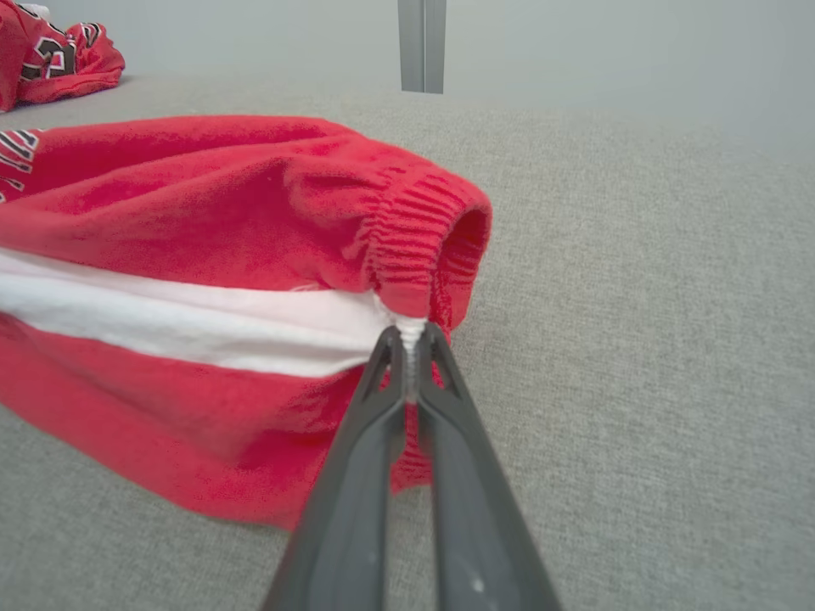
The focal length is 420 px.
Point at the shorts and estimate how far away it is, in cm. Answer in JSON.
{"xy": [150, 195], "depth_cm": 14.1}
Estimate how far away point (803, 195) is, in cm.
24.5
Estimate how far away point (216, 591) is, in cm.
13.1
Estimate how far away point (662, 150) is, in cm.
28.6
